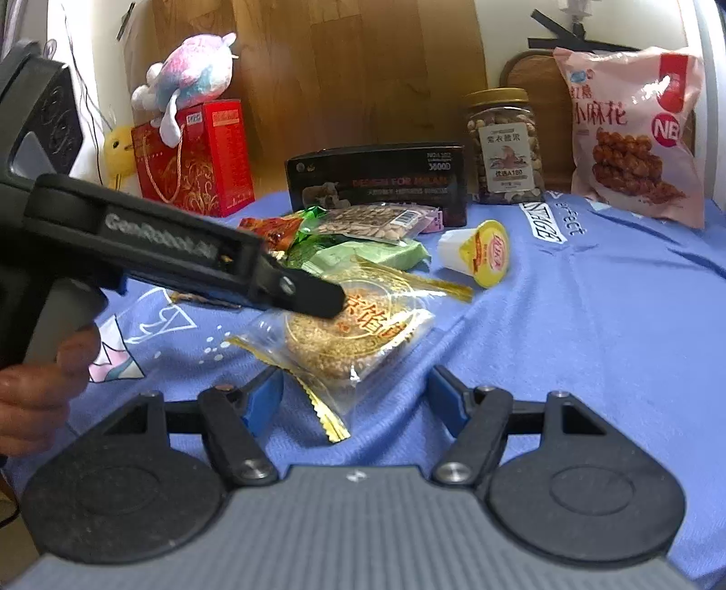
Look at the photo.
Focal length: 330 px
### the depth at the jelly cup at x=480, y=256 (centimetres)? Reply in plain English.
The depth of the jelly cup at x=480, y=256 is 21.6 cm.

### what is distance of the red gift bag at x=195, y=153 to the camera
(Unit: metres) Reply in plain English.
Seen from the camera, the red gift bag at x=195, y=153 lies at a depth of 0.460 m.

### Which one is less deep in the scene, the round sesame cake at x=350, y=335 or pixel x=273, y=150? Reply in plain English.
Out of the round sesame cake at x=350, y=335 and pixel x=273, y=150, closest to the camera is the round sesame cake at x=350, y=335.

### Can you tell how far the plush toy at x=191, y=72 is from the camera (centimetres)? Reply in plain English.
The depth of the plush toy at x=191, y=72 is 37.7 cm.

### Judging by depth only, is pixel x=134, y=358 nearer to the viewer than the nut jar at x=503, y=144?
yes

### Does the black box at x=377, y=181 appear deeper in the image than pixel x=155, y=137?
no

